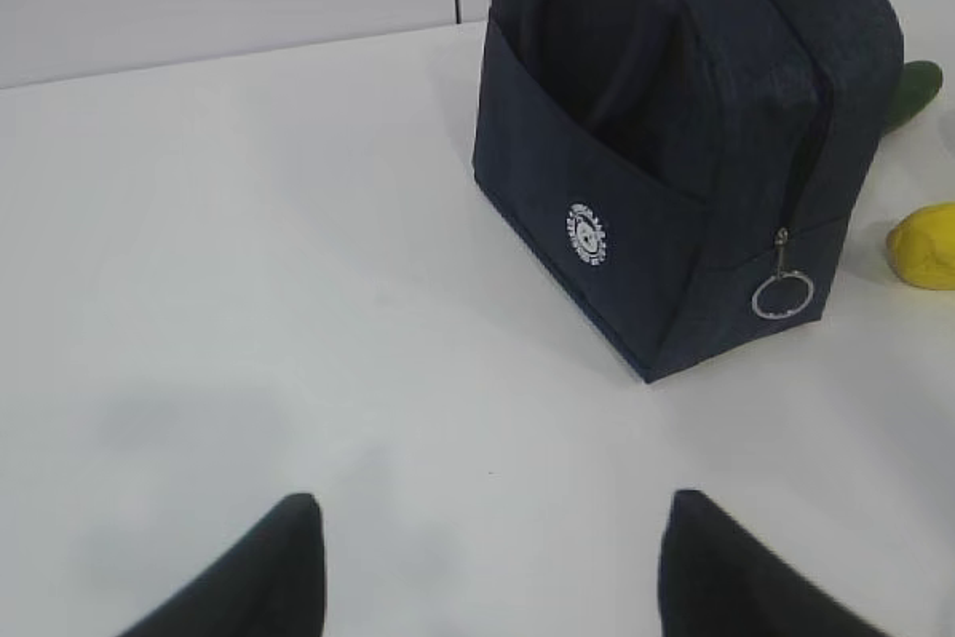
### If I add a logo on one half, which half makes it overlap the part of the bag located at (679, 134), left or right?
Right.

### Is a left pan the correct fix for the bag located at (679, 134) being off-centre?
No.

